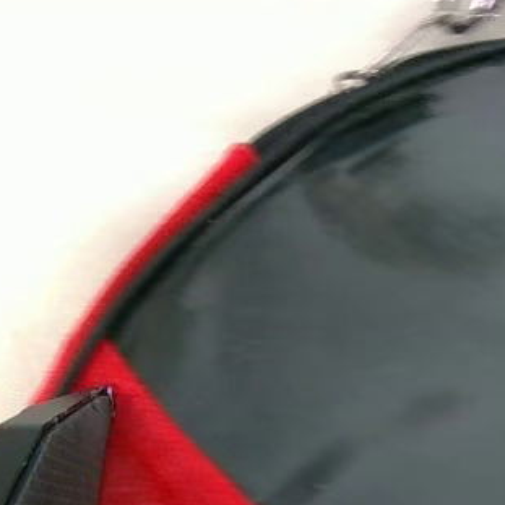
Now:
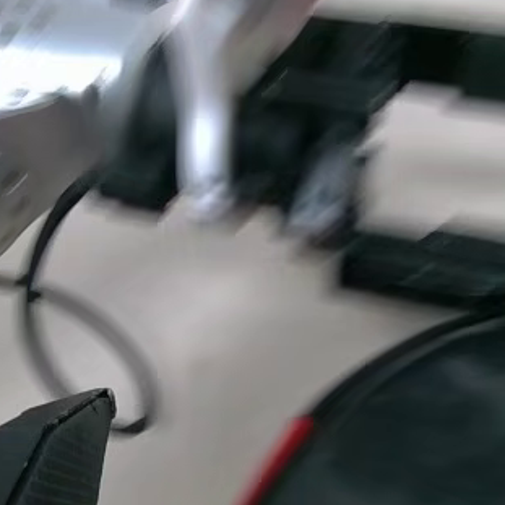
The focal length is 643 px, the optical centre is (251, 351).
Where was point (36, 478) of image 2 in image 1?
on the gripper
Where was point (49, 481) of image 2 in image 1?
on the gripper
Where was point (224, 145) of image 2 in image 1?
out of view
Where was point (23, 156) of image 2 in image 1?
out of view
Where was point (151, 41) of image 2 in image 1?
out of view
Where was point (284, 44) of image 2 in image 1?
out of view
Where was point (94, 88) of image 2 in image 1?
out of view
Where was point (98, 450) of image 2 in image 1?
on the gripper
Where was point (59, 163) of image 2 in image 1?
out of view
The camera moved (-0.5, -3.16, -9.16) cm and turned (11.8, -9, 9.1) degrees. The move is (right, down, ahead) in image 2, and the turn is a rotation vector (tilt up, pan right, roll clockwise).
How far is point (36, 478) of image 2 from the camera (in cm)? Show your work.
In image 1: it moves with the camera, so can't triangulate
Depth ≈ 7.3 cm
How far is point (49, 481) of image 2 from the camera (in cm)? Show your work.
In image 1: it moves with the camera, so can't triangulate
Depth ≈ 7.7 cm
